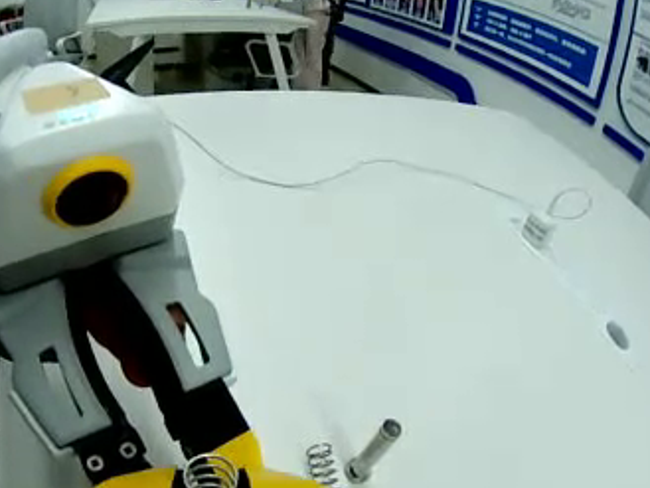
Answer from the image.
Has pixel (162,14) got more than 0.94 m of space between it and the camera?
Yes.
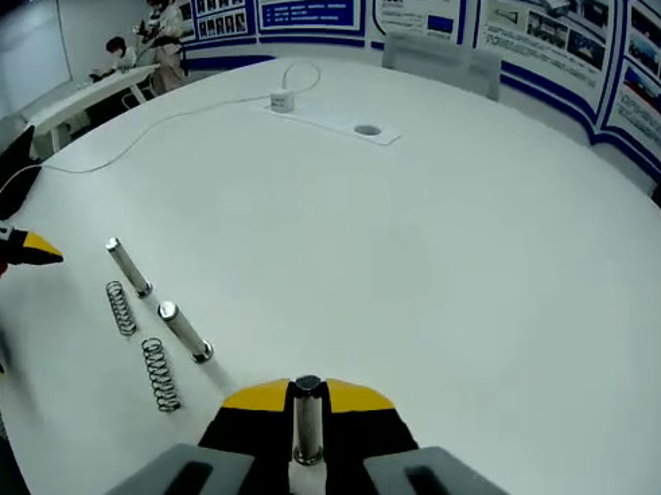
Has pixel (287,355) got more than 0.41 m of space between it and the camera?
No.
